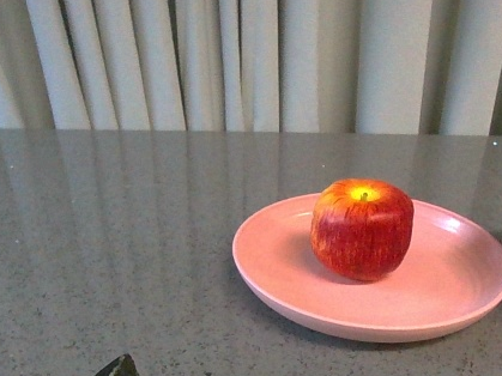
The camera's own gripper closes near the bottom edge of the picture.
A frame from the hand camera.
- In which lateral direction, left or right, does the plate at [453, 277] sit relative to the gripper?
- Right.
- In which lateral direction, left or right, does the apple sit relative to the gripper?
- Right.
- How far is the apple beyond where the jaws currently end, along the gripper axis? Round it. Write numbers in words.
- Twenty centimetres.
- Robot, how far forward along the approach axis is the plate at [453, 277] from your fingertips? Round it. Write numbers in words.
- Twenty-two centimetres.
